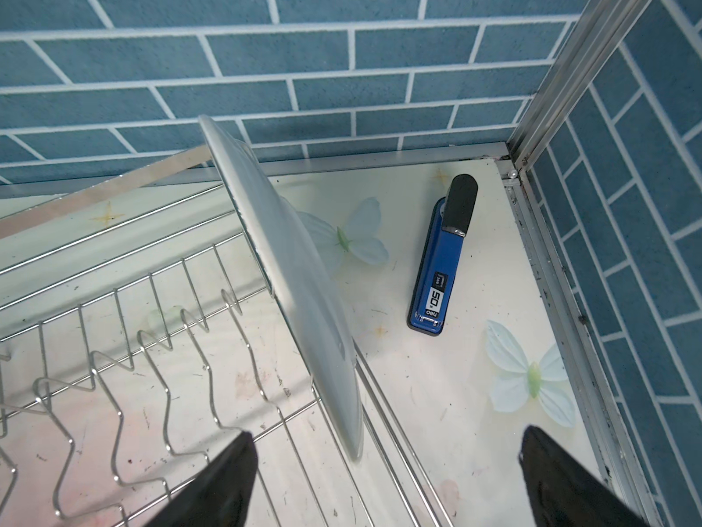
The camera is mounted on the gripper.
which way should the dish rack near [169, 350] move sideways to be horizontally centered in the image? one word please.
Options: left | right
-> right
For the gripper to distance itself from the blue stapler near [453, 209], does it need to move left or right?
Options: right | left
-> left
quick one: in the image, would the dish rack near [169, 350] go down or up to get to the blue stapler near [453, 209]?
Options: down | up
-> up
